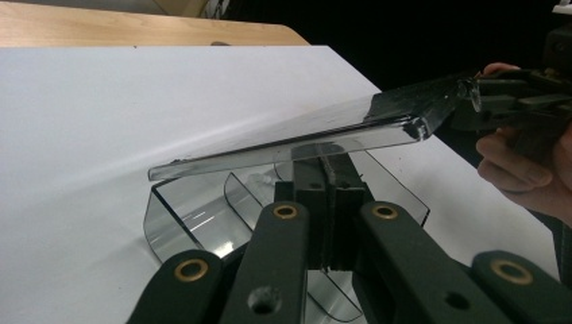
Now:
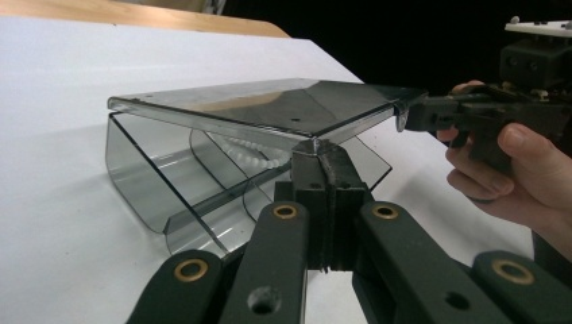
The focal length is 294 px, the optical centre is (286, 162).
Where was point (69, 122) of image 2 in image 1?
[100, 176]
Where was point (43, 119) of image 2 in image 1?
[74, 176]
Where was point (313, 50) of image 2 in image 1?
[333, 59]
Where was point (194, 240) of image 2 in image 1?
hidden
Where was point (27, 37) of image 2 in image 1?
[50, 73]
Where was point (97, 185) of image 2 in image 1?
[135, 253]
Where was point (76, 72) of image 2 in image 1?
[101, 111]
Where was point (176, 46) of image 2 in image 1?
[198, 67]
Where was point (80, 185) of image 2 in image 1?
[118, 256]
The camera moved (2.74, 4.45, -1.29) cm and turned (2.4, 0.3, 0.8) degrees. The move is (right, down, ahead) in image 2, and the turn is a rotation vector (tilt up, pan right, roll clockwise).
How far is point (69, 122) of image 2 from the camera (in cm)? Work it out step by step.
Match in image 1: (100, 176)
Lens distortion: small
Without the rotation = (100, 176) rotated by (-2.4, -0.3, -0.8) degrees = (98, 191)
Shift in y = 191 − 122 = 69 px
Pixels from centre = 191 − 162 = 29 px
Depth = (focal length × move down − pixels from centre × move ahead) ÷ shift = (294 × 4.45 − 29 × (-1.29)) ÷ 69 = (1308.3 − (-37.41)) ÷ 69 = 1345.71 ÷ 69 = 19.5 cm
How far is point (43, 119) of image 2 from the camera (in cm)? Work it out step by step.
Match in image 1: (74, 176)
Lens distortion: small
Without the rotation = (74, 176) rotated by (-2.4, -0.3, -0.8) degrees = (71, 191)
Shift in y = 191 − 119 = 72 px
Pixels from centre = 191 − 162 = 29 px
Depth = (focal length × move down − pixels from centre × move ahead) ÷ shift = (294 × 4.45 − 29 × (-1.29)) ÷ 72 = (1308.3 − (-37.41)) ÷ 72 = 1345.71 ÷ 72 = 18.7 cm
